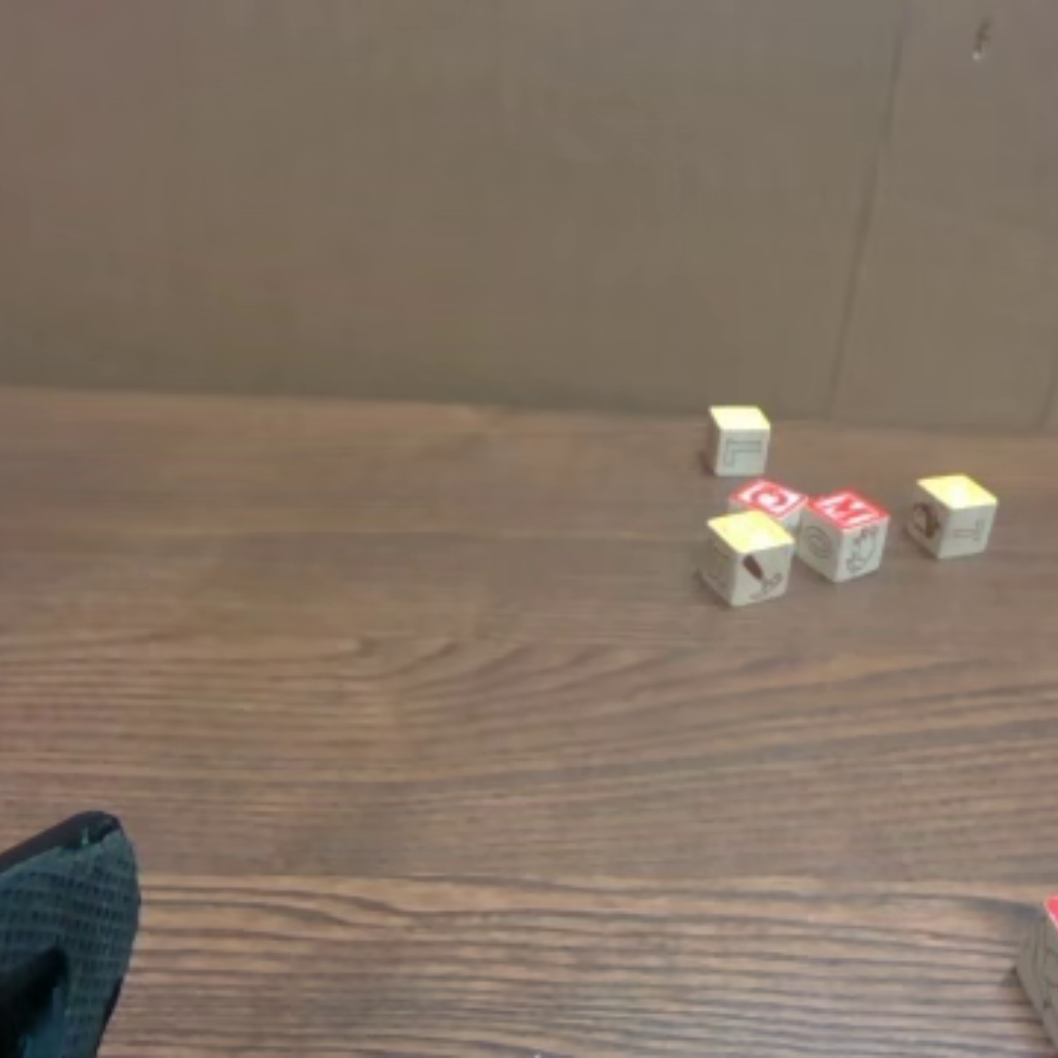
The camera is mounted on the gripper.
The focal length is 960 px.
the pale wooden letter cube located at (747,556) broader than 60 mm no
